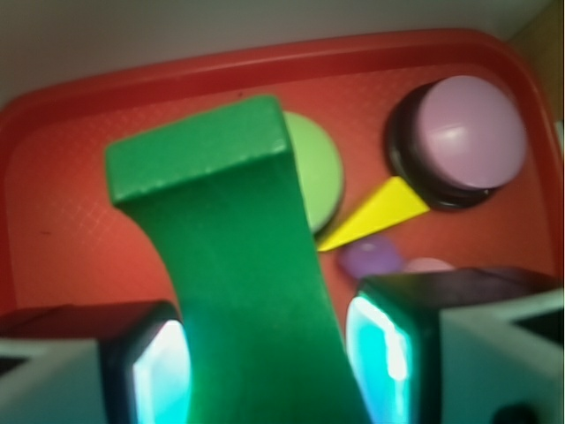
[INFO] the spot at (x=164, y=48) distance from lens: 6.7 inches
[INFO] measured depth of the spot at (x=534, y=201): 7.7 inches
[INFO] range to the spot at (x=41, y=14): 5.0 inches
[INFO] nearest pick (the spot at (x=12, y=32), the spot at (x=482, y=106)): the spot at (x=12, y=32)
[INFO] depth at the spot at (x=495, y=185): 6.3 inches
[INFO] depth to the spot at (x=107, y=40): 6.1 inches
